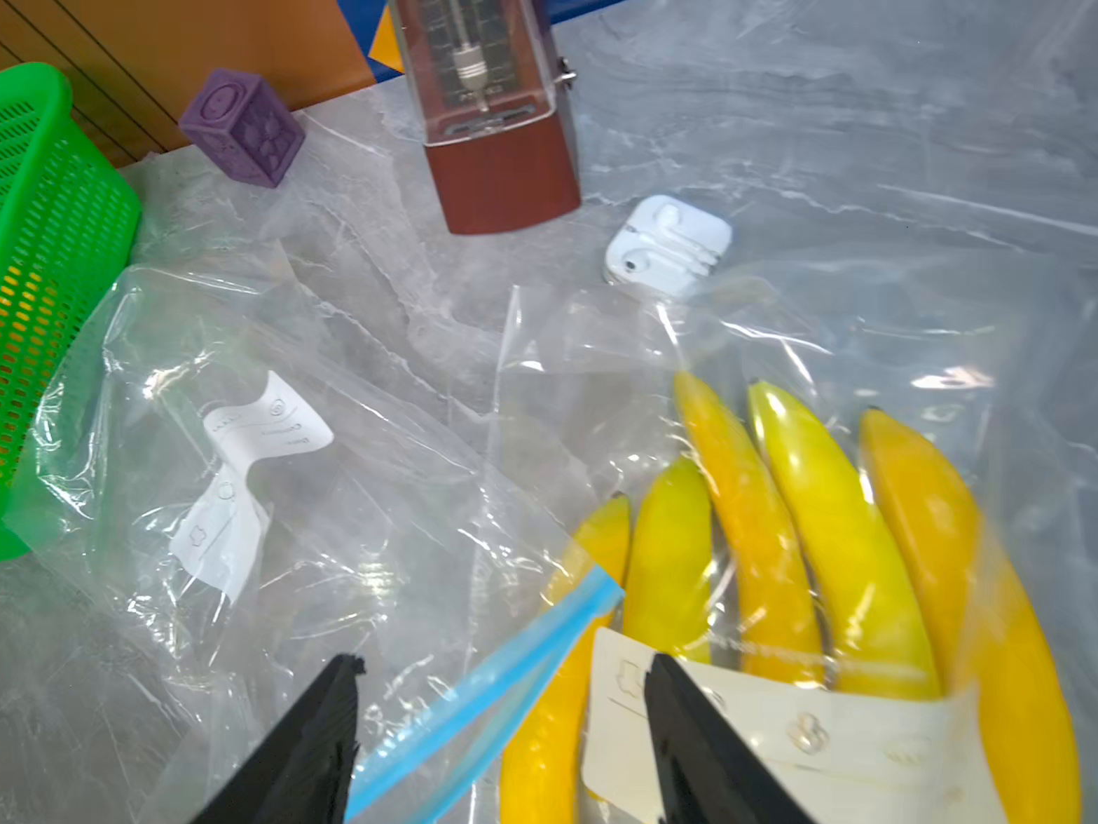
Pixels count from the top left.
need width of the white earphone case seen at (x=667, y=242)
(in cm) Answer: 5.7 cm.
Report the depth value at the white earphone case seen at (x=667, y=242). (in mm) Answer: 274 mm.
